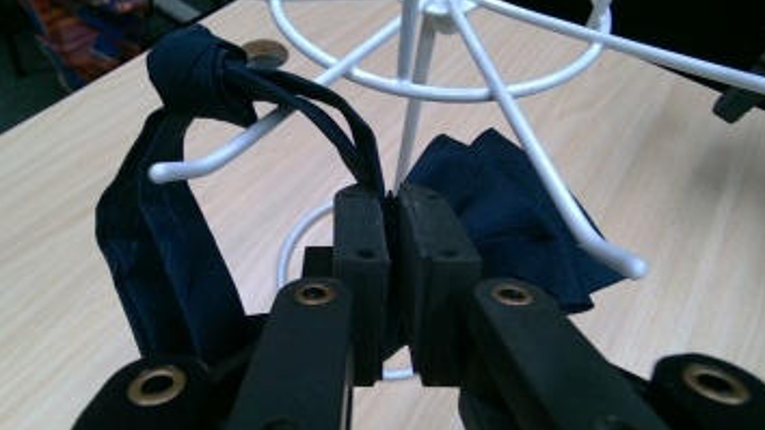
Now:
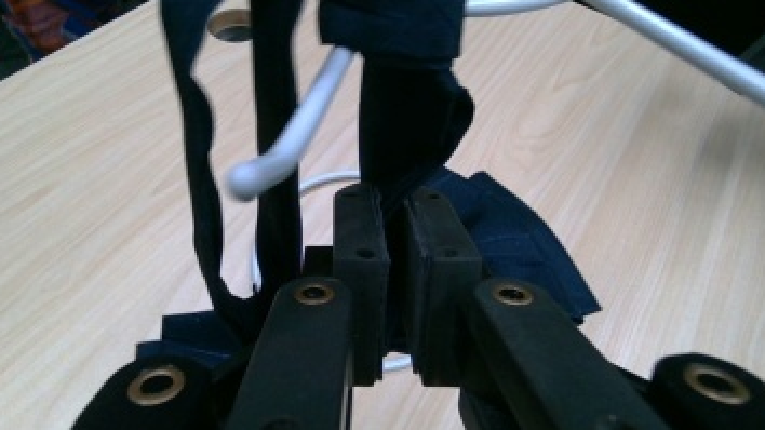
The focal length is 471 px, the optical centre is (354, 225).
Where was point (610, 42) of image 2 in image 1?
[612, 72]
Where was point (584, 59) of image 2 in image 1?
[587, 88]
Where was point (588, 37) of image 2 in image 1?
[592, 67]
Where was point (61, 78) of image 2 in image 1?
[104, 104]
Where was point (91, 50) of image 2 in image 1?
[131, 78]
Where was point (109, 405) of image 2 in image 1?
on the gripper
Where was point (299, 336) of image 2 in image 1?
on the gripper
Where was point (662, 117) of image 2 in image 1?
[660, 145]
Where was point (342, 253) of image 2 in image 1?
on the gripper
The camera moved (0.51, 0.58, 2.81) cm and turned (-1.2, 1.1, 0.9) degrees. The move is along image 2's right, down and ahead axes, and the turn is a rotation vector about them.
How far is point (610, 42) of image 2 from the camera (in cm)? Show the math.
Same point in image 1: (612, 72)
Lens distortion: small
Corrected for the turn = (612, 72) rotated by (1.2, -1.1, -0.9) degrees = (600, 59)
Parallax in y = 59 - 42 = 17 px
Pixels from centre = 59 - 225 = -166 px
Depth = (focal length × move down - pixels from centre × move ahead) / parallax = (471 × 0.58 - (-166) × 2.81) / 17 = (273.18 - (-466.46)) / 17 = 739.64 / 17 = 43.5 cm
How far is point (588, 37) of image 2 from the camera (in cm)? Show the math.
Same point in image 1: (592, 67)
Lens distortion: small
Corrected for the turn = (592, 67) rotated by (1.2, -1.1, -0.9) degrees = (580, 54)
Parallax in y = 54 - 37 = 17 px
Pixels from centre = 54 - 225 = -171 px
Depth = (focal length × move down - pixels from centre × move ahead) / parallax = (471 × 0.58 - (-171) × 2.81) / 17 = (273.18 - (-480.51)) / 17 = 753.69 / 17 = 44.3 cm
